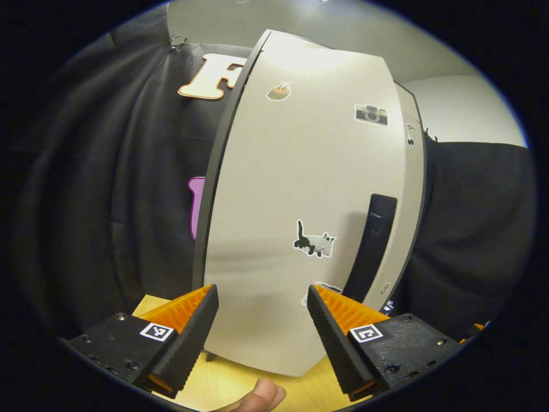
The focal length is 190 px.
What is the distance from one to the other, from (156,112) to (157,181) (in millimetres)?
303

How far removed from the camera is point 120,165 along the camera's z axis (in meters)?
0.438

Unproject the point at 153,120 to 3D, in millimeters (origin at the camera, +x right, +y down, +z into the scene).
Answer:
(-434, -360, 489)

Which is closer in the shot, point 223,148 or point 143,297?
point 223,148

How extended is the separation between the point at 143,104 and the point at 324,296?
80.1 centimetres

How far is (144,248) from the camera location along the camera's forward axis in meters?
0.551

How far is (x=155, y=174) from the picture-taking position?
0.534 meters

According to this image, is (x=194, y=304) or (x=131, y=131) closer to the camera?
(x=194, y=304)

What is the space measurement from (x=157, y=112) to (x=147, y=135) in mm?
111

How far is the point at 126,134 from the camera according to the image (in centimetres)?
43.1

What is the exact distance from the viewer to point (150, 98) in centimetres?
45.8

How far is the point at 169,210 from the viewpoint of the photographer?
22.52 inches

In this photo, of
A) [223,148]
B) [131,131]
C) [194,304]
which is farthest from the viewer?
[131,131]

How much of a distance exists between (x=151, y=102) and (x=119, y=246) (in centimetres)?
62.0

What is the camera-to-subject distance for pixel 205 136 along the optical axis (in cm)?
56.1

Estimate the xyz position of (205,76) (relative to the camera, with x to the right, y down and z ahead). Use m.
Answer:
(-0.257, -0.578, 0.505)

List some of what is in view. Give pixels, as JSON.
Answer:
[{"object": "black handle", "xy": [370, 246]}, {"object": "cat sticker", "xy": [314, 243]}]

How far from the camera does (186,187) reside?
0.579 meters
